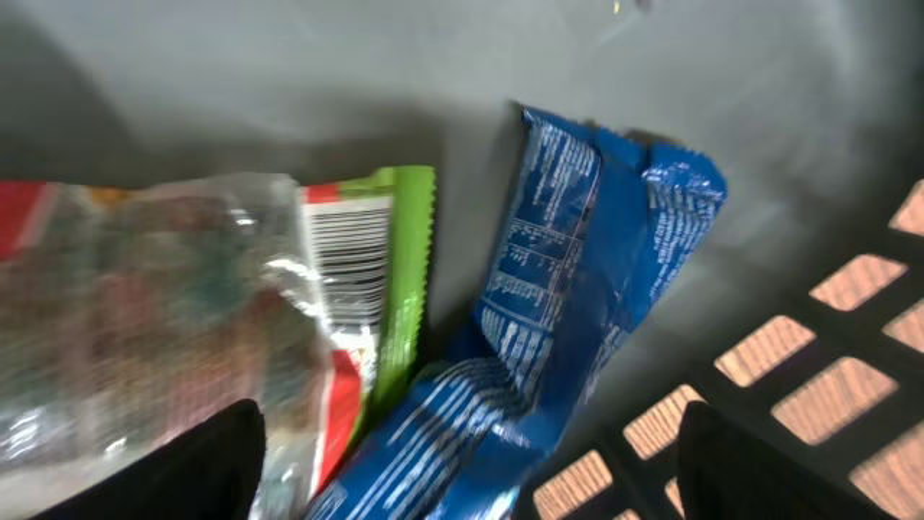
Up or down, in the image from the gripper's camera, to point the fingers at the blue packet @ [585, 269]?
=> Up.
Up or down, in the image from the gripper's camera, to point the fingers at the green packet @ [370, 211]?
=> Up.
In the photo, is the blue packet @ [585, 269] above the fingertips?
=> Yes.
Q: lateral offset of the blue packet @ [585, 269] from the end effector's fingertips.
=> Right by 1.2 in.
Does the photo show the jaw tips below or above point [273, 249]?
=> Below.
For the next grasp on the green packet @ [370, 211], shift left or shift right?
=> Left.
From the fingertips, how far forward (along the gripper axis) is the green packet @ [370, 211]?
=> Approx. 1.4 in.
